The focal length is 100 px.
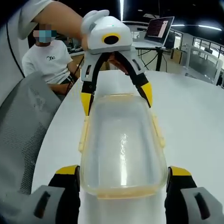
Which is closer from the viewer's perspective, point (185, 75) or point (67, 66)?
point (67, 66)

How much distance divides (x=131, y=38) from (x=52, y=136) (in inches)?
11.38

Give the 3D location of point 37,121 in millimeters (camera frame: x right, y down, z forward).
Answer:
(-237, 23, 245)

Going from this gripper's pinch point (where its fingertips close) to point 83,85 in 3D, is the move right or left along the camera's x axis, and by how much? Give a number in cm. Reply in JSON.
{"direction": "left", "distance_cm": 8.0}

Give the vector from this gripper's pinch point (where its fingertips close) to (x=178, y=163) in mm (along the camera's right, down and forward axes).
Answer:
(114, 44, 29)

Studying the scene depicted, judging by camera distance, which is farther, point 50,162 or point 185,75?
point 185,75

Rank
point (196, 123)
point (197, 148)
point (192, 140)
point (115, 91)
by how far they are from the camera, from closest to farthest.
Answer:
1. point (197, 148)
2. point (192, 140)
3. point (196, 123)
4. point (115, 91)

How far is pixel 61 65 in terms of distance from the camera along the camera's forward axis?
28.03 inches

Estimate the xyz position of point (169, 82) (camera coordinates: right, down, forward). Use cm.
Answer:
(27.5, -15.0, 40.4)

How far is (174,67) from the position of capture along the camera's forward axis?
9.343 feet

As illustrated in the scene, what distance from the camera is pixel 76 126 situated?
24.8 centimetres

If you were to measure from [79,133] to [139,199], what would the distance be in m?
0.199

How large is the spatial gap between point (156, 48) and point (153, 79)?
0.231 m

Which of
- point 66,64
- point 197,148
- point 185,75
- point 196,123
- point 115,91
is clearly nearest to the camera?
point 197,148

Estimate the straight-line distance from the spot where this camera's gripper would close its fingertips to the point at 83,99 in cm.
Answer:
13.5

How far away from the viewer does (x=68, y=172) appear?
0.078 meters

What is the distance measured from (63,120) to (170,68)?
3428mm

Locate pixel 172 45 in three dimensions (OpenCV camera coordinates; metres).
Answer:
(3.144, -3.739, 3.712)

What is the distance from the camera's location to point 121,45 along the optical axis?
14.2 cm

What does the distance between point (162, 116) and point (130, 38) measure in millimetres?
215

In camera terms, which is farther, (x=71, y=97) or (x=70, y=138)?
(x=71, y=97)

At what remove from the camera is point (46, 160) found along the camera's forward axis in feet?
0.581

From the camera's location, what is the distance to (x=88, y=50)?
0.157 m

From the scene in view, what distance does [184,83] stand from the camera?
402 mm

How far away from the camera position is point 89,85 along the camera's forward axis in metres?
0.181

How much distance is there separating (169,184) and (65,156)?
207mm

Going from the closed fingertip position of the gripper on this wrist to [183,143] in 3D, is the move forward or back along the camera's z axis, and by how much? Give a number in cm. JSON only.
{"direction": "forward", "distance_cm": 5.9}
